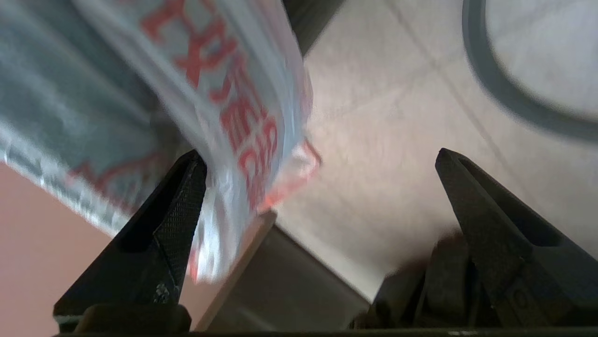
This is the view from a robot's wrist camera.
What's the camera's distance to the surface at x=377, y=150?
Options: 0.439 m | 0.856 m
0.439 m
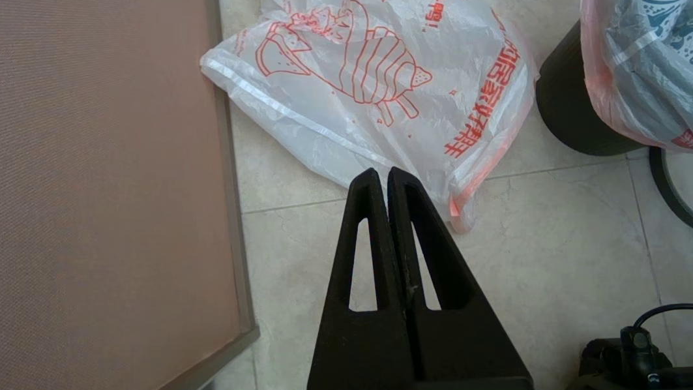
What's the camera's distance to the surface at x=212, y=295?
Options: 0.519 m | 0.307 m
0.519 m
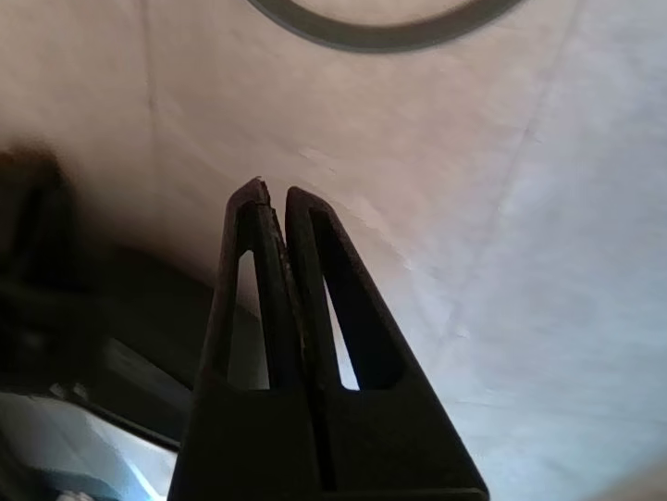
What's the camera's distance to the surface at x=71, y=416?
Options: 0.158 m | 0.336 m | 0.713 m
0.336 m
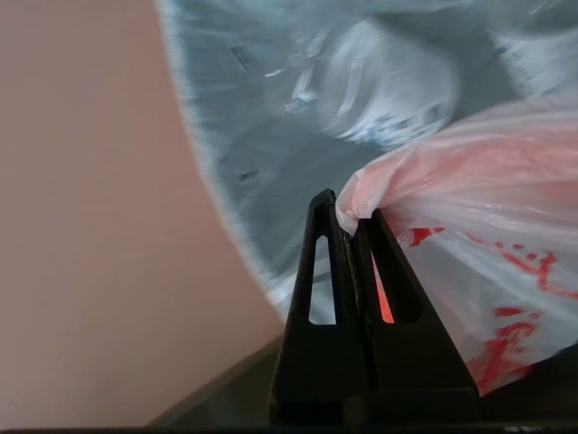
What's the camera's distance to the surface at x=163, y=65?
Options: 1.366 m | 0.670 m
0.670 m
